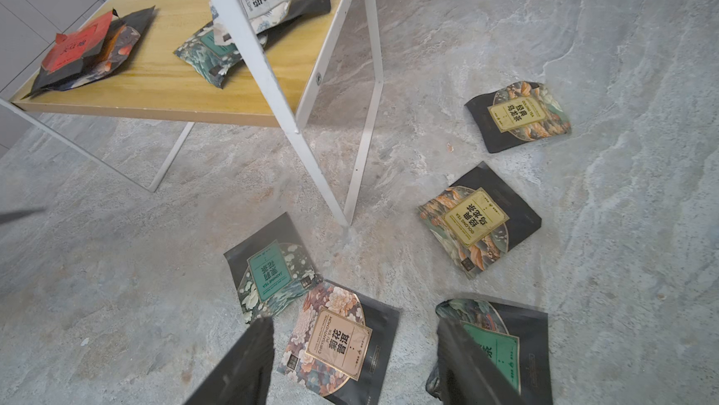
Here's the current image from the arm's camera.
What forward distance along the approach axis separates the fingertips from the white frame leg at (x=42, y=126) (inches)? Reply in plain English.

To be level with the white frame leg at (x=42, y=126), the gripper must still advance 7.7 in.

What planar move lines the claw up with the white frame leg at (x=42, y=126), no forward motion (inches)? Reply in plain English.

The gripper is lined up with the white frame leg at (x=42, y=126) once it moves 12.0 in left and 0.1 in up.

